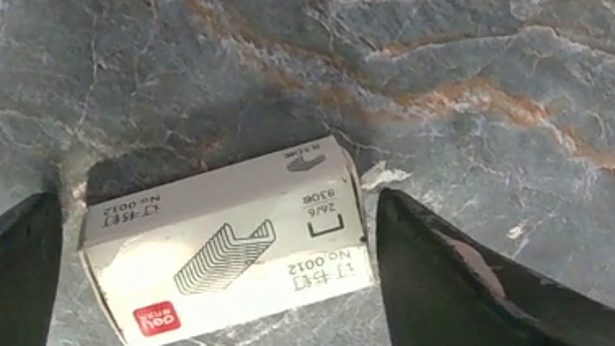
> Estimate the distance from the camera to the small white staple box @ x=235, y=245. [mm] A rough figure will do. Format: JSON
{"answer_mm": 140}
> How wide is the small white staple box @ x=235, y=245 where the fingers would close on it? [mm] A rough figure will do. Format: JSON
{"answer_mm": 32}
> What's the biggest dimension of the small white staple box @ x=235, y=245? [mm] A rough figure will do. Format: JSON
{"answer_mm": 55}
